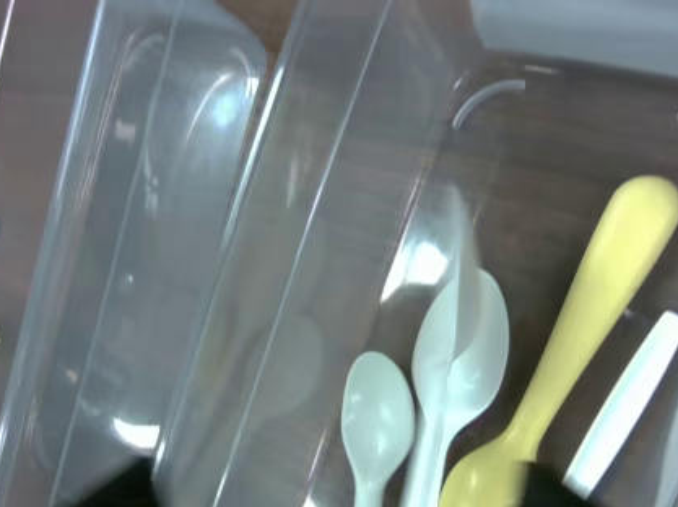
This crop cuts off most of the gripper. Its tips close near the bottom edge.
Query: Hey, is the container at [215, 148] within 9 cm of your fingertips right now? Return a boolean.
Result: False
